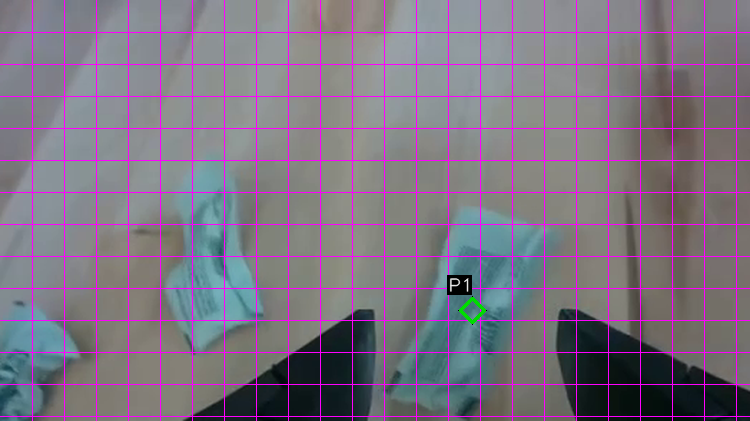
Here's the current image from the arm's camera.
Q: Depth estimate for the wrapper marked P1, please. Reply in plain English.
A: Close to 13.0 cm.
